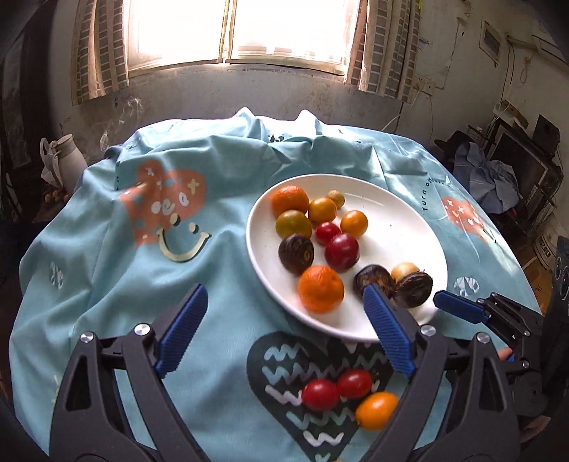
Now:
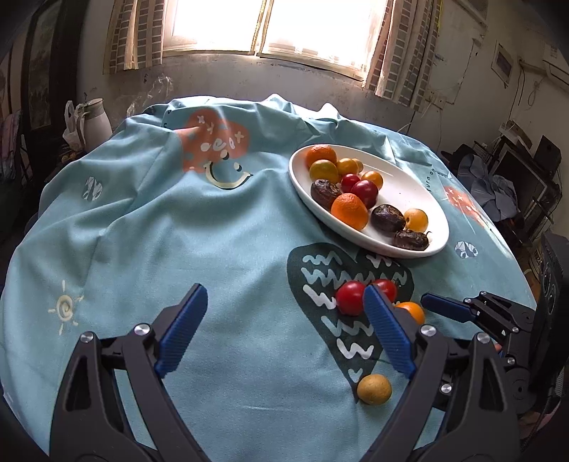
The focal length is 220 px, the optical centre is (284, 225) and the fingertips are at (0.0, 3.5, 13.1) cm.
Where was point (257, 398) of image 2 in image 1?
out of view
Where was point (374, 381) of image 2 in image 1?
out of view
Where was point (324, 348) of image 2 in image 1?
[289, 440]
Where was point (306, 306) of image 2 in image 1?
[269, 405]
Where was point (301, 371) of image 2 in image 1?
[267, 460]
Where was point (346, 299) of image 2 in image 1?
[312, 400]
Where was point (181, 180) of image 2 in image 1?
[131, 263]
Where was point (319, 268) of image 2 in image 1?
[283, 365]
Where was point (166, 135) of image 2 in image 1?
[111, 205]
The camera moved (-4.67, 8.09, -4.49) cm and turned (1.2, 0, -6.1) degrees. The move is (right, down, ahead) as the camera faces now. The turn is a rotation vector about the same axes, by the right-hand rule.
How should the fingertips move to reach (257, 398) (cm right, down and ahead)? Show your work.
Same point in image 1: out of view, so can't triangulate
Depth by eye: about 11.6 cm
Right of the camera: about -1.9 cm
Down from the camera: about 12.0 cm
From the fingertips = (right, down, depth) - fingertips = (-1.9, 12.0, 11.6) - (0.0, 3.5, 13.1) = (-1.9, 8.5, -1.5) cm
Between the fingers? no
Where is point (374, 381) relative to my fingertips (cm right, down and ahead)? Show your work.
Same point in image 1: out of view, so can't triangulate
Depth by eye: about 12.1 cm
Right of the camera: about 6.7 cm
Down from the camera: about 11.5 cm
From the fingertips = (right, down, depth) - fingertips = (6.7, 11.5, 12.1) - (0.0, 3.5, 13.1) = (6.7, 8.0, -1.0) cm
Between the fingers? no
